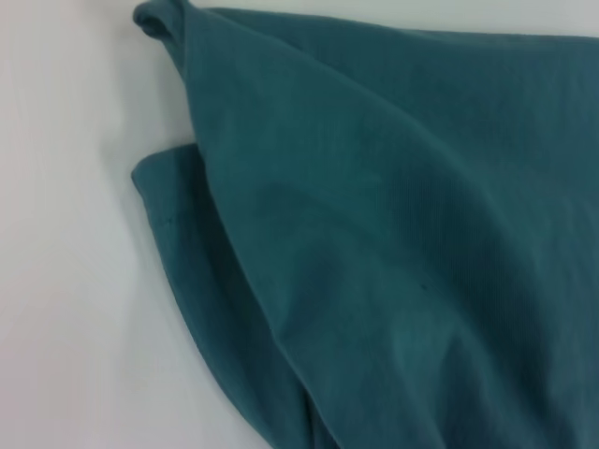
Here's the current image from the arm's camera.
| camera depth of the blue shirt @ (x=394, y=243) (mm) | 224 |
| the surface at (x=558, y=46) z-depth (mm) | 305 |
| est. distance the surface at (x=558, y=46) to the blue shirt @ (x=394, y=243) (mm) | 165 |
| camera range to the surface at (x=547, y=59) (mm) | 298 |
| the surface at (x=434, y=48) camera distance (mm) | 281 |
